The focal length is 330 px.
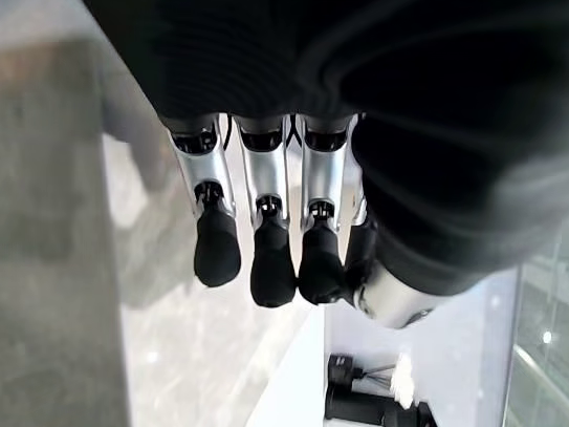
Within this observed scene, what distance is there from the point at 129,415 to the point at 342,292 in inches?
4.40

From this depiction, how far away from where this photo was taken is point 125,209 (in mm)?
136

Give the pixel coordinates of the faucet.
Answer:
[376,410]

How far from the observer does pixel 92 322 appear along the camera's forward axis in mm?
147

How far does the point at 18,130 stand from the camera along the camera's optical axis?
0.148 meters

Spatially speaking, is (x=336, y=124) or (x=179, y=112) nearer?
(x=179, y=112)

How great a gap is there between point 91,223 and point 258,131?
0.278ft

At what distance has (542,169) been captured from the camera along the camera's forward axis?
4.8 centimetres

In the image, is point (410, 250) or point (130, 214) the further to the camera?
point (130, 214)

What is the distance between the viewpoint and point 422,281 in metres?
0.077

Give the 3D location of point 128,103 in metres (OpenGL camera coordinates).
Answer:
(-0.064, 0.044, -0.142)

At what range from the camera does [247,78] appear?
0.071m

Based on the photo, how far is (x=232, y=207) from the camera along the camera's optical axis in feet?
0.440

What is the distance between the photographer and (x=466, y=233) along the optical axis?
59 millimetres

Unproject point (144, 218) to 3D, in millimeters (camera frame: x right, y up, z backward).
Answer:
(-60, -3, -141)

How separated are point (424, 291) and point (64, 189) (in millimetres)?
148

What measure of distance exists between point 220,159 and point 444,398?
696 mm

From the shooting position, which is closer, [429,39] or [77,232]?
[429,39]
